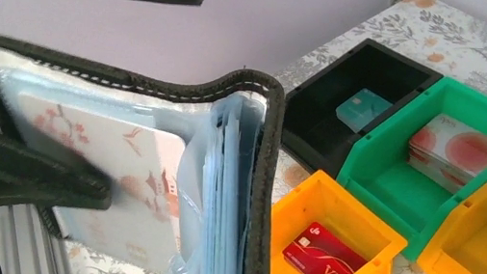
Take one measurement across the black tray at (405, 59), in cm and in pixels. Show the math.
Actual span ~ 18.3 cm
Edge pixels: (290, 154), (398, 54)
Span in the image = sqrt((398 - 290)**2 + (154 - 54)**2) = 147 px
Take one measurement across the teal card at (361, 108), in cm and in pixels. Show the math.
Actual span ~ 6.1 cm
Edge pixels: (344, 122), (378, 95)
Span in the image = sqrt((378 - 344)**2 + (122 - 95)**2) = 43 px
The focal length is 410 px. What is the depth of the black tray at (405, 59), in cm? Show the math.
Depth = focal length * actual span / span in the image = 410 * 18.3 / 147 = 51.0 cm
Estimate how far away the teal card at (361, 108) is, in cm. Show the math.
Depth = focal length * actual span / span in the image = 410 * 6.1 / 43 = 58.2 cm
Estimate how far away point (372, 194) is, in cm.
49.3
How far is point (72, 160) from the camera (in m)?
0.131
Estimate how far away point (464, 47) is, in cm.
59.7
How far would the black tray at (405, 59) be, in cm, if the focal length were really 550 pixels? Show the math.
Depth = focal length * actual span / span in the image = 550 * 18.3 / 147 = 68.5 cm
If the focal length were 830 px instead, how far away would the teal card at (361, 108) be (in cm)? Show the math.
Depth = focal length * actual span / span in the image = 830 * 6.1 / 43 = 117.7 cm
